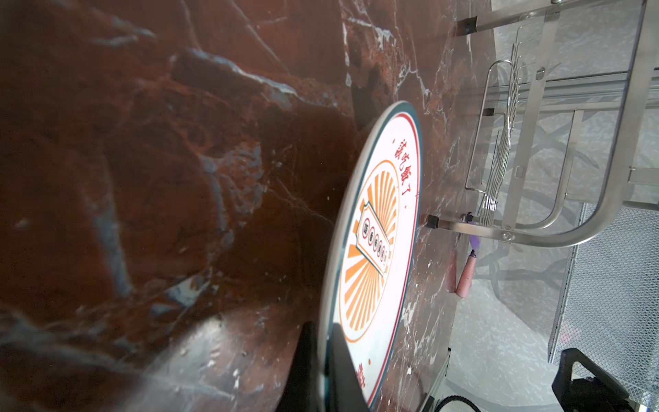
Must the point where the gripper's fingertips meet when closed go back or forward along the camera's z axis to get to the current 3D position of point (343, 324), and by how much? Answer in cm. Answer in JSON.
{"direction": "forward", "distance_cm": 3.5}

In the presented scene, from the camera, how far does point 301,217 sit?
118 millimetres

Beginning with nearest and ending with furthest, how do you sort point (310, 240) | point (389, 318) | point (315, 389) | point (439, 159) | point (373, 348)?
point (315, 389) < point (310, 240) < point (373, 348) < point (389, 318) < point (439, 159)

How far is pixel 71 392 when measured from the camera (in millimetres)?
62

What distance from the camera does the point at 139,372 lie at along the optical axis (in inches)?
2.88

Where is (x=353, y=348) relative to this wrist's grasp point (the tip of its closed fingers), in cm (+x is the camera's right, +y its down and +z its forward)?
(1.6, 3.2, 4.9)

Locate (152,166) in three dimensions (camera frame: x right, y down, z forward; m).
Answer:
(-0.051, -0.011, 0.067)

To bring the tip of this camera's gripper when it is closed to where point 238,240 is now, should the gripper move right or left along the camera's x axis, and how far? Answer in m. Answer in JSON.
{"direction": "left", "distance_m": 0.035}

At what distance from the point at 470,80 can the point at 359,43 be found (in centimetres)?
30.4

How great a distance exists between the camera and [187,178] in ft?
0.246

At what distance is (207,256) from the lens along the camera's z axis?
0.276 ft

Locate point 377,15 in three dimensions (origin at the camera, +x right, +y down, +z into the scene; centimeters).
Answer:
(3.0, -10.8, 14.0)

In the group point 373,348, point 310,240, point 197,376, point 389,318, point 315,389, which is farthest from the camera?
point 389,318

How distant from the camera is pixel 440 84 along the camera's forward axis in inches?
9.69

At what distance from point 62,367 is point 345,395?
7.4 centimetres

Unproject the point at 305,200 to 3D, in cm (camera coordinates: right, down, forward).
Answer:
(-1.1, -0.2, 11.9)

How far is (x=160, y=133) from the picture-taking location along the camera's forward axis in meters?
0.067

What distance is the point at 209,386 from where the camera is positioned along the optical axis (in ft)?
0.306

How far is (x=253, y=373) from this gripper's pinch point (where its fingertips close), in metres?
0.046

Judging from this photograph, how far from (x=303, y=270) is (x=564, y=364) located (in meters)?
0.372

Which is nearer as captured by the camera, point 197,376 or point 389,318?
point 197,376

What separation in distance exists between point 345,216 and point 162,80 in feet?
0.216

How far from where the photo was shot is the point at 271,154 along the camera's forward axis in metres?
0.098

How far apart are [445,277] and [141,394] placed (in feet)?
1.601

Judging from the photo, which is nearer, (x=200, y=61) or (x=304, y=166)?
(x=200, y=61)

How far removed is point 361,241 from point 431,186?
0.189m

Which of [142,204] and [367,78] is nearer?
[142,204]
